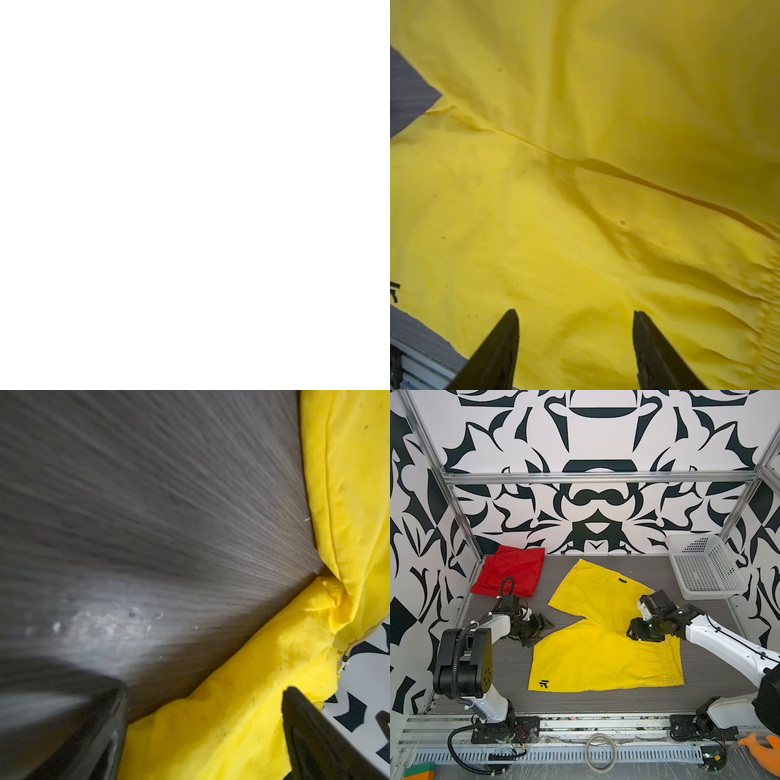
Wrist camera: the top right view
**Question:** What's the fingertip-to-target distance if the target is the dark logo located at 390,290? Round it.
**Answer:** 34 centimetres.

